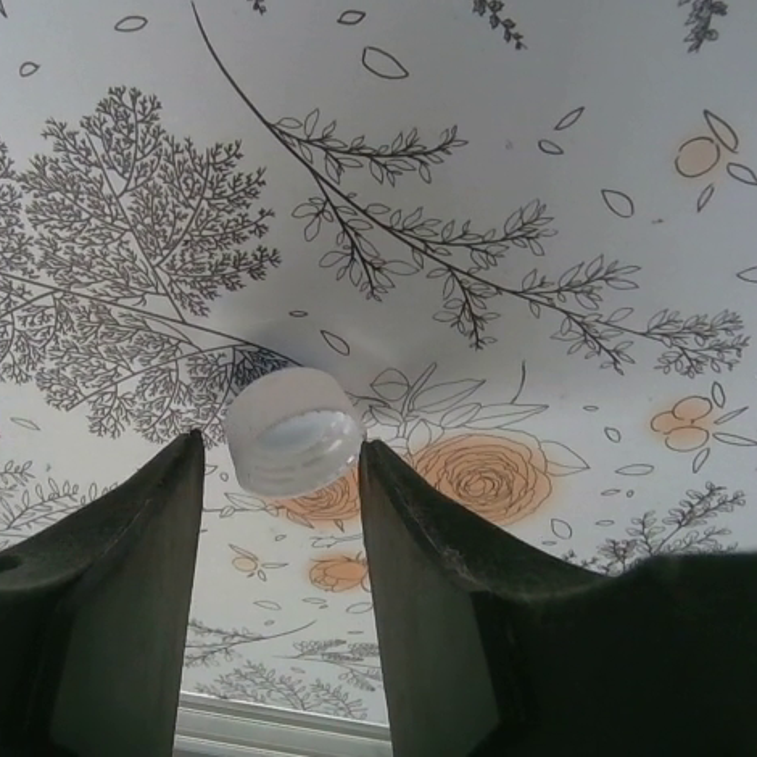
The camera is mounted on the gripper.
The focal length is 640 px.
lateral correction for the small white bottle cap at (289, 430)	right: 2 millimeters
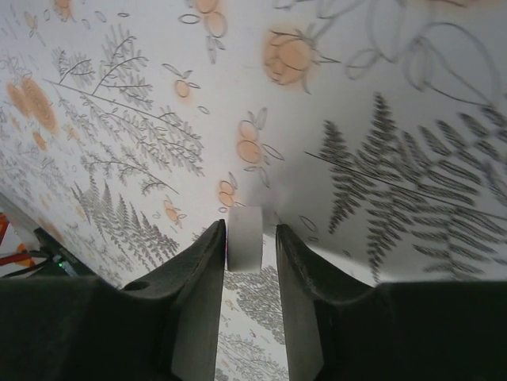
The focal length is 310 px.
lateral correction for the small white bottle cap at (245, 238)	left: 3 millimeters
